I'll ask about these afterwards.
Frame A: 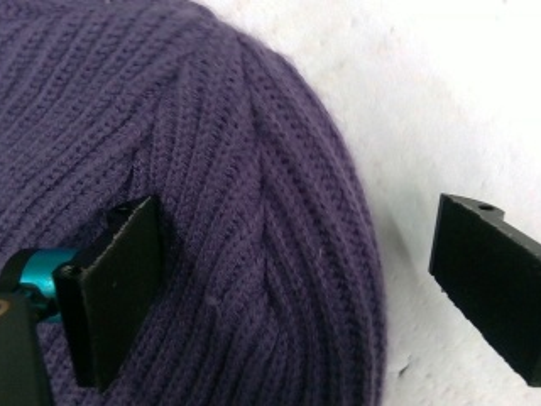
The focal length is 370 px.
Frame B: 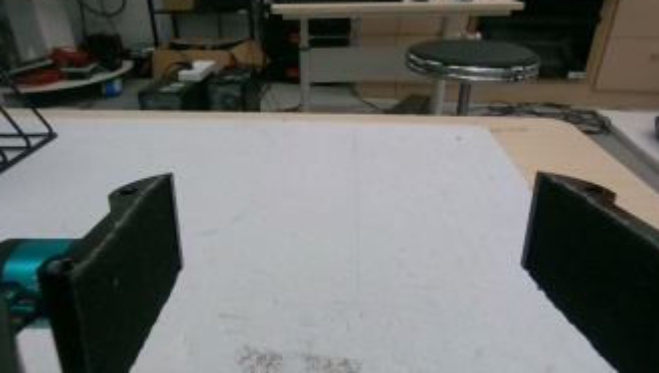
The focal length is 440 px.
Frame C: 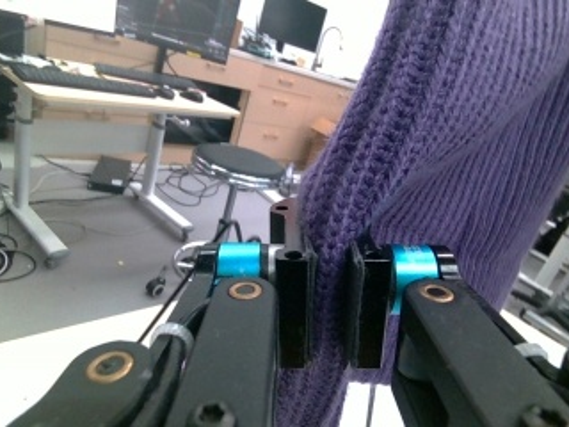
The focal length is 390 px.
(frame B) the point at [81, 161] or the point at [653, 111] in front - The point at [81, 161].
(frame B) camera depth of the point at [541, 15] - 2376 mm.
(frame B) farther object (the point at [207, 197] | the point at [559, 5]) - The point at [559, 5].
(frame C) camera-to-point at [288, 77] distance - 2953 mm.
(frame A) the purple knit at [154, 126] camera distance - 92 mm.
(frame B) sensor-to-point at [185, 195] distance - 301 mm.
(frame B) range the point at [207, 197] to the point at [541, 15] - 2585 mm.
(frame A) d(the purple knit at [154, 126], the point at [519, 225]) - 105 mm.
